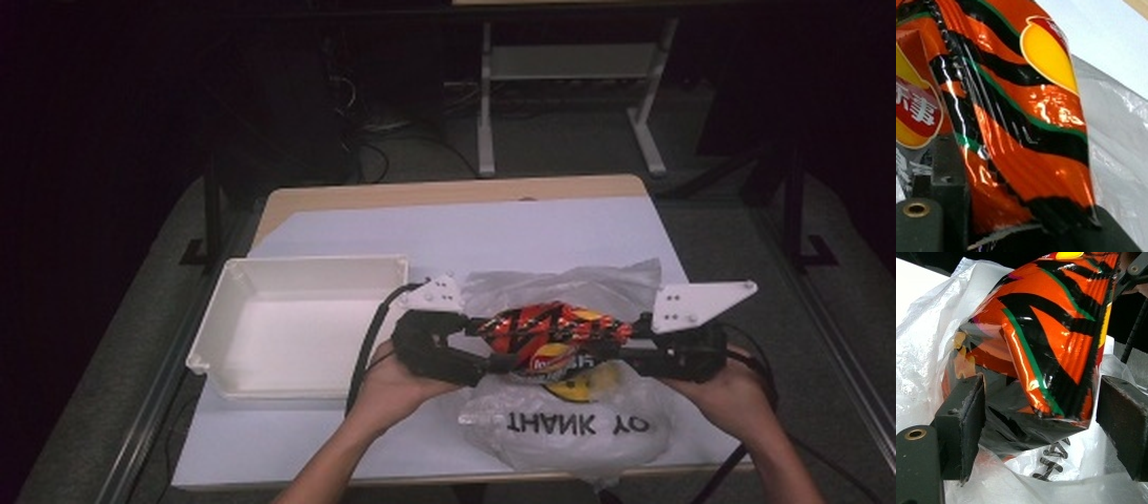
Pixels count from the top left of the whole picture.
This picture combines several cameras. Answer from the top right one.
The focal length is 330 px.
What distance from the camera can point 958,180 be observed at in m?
0.07

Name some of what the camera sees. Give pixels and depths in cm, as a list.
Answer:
- chip bag [982, 80]: 7.9 cm

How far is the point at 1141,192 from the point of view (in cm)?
31.4

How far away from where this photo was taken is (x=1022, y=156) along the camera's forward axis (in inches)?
2.92

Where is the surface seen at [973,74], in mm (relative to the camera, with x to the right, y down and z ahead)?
(-12, -12, 79)

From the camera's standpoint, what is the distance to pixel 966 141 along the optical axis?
76mm

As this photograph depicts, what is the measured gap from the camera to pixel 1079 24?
18.55 inches

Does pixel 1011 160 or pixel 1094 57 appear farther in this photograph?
pixel 1094 57

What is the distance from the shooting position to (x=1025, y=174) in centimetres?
7.3

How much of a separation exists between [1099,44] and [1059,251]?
0.41 m

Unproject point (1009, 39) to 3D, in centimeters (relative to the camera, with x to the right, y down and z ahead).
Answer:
(-0.3, -2.2, 8.4)

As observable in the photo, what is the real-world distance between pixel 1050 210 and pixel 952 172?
2.5 cm

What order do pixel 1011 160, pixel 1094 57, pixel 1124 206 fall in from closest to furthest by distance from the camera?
pixel 1011 160
pixel 1124 206
pixel 1094 57

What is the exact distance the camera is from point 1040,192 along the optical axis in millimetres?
72

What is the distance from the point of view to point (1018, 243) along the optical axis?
0.08 meters
